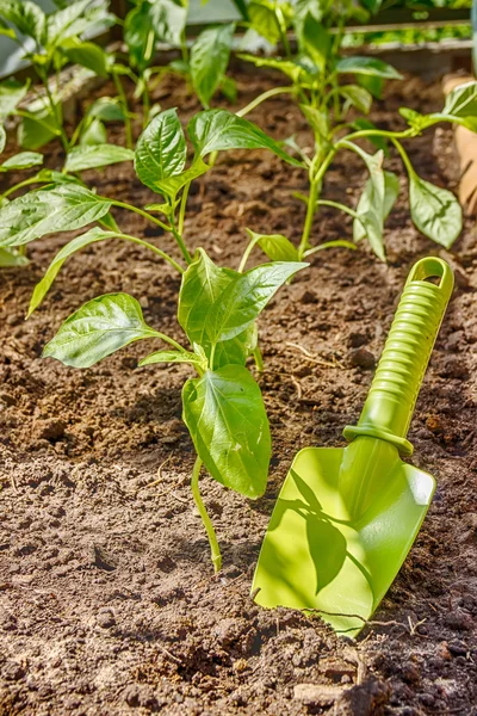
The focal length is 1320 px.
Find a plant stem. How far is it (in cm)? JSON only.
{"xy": [205, 517], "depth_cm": 90.5}
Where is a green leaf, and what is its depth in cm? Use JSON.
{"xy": [229, 427], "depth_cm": 83.4}
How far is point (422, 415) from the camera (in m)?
1.064
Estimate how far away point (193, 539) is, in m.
0.942
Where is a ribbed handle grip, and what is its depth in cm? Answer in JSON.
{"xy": [406, 356], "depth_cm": 94.4}
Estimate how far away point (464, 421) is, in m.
1.060
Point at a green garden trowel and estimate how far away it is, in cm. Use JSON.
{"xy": [359, 483], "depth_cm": 93.3}
